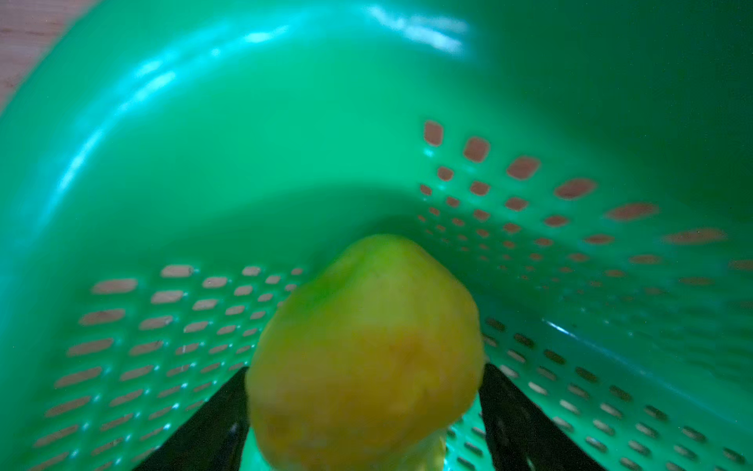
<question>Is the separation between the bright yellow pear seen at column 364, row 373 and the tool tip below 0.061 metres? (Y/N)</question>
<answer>Y</answer>
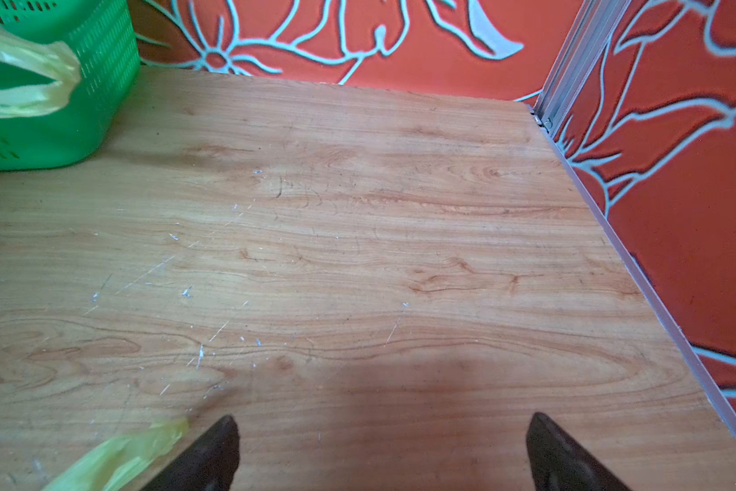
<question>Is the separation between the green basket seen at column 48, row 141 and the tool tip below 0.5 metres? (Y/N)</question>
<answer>Y</answer>
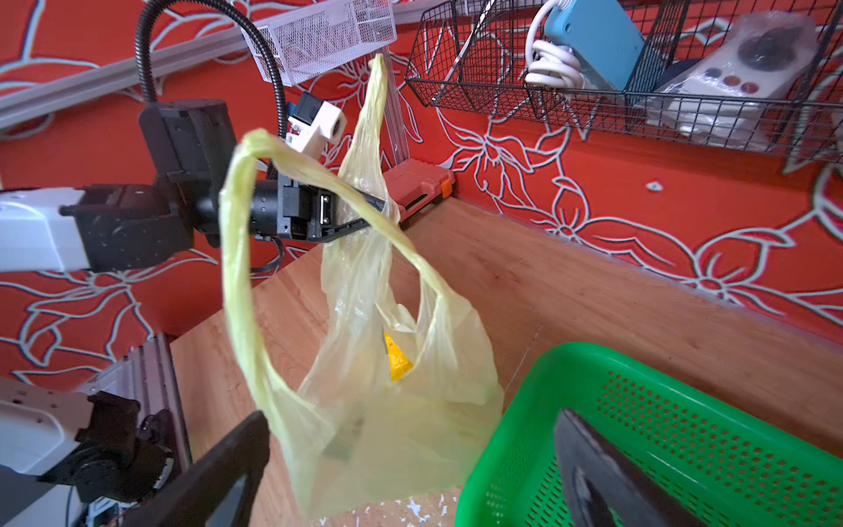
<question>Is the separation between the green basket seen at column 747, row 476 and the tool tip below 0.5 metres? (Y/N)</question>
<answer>Y</answer>
